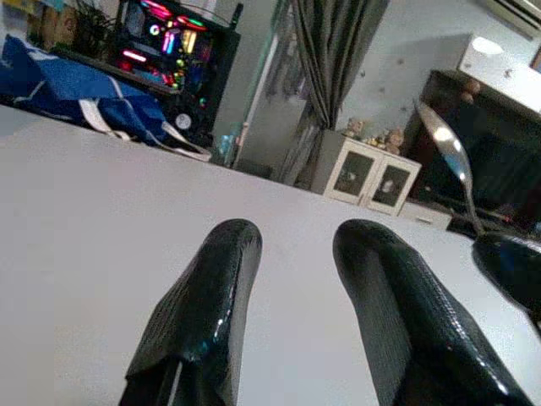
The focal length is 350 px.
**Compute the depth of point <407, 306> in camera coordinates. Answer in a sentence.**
Its depth is about 6.4 cm.

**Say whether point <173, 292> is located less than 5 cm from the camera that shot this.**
No

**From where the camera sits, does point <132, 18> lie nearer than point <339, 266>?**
No

